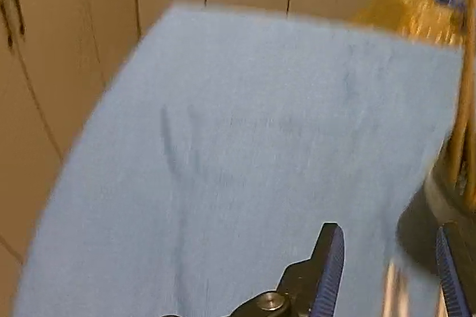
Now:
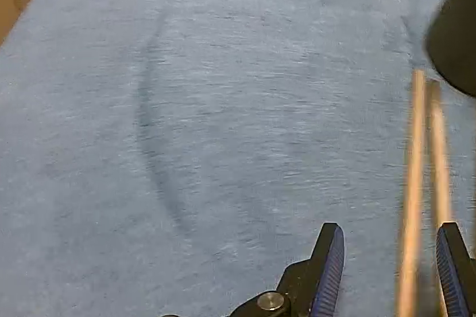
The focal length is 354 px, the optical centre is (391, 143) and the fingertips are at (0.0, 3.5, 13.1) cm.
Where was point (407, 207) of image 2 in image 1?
out of view
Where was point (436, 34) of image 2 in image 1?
[409, 219]
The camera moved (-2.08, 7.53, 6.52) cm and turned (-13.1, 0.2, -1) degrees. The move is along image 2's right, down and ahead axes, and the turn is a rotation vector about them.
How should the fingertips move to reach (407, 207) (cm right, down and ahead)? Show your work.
Same point in image 1: out of view, so can't triangulate
Estimated depth ≈ 16.5 cm
Right of the camera = (x − centre x) × depth / focal length = (407 − 391) × 16.5 / 354 = 0.7 cm
Down from the camera = (y − centre y) × depth / focal length = (207 − 143) × 16.5 / 354 = 3.0 cm
From the fingertips = (right, down, depth) − fingertips = (0.7, 3.0, 16.5) − (0.0, 3.5, 13.1) = (0.7, -0.5, 3.4) cm
Between the fingers? no
